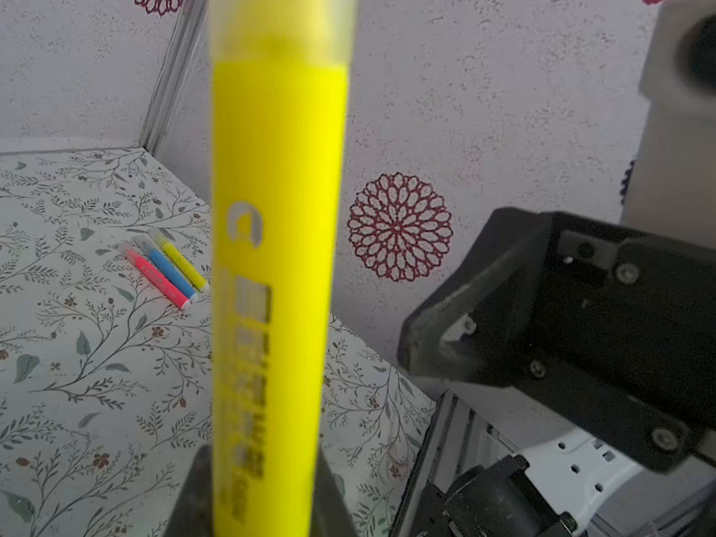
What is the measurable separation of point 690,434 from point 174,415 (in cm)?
40.9

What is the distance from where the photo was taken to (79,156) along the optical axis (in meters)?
0.664

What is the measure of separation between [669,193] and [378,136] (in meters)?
0.580

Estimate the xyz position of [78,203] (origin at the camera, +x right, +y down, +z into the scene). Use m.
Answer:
(-0.419, -0.089, 0.575)

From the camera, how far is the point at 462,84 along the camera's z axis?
0.647m

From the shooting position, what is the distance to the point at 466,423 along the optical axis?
2.395ft

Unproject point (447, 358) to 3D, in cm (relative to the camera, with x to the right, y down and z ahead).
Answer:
(2.8, 2.8, 16.5)

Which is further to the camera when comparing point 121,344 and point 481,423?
point 481,423

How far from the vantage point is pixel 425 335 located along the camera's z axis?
0.486 feet

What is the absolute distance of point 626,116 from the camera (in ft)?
1.966

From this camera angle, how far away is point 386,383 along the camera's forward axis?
695 millimetres

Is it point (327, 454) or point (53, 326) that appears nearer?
point (53, 326)

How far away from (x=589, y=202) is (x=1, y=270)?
2.404 feet

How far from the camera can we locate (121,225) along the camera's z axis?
1.959 feet

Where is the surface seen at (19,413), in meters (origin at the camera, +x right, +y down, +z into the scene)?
(-0.297, 0.122, 0.341)

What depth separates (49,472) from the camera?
1.077ft

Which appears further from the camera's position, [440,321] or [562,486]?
[562,486]

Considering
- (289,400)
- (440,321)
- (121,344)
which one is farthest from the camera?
(121,344)

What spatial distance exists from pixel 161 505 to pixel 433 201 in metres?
0.529

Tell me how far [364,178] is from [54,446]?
0.558m

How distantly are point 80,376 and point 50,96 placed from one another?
0.487 meters

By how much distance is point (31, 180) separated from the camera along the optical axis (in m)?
0.552

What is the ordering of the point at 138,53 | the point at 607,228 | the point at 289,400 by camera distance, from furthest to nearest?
the point at 138,53, the point at 607,228, the point at 289,400
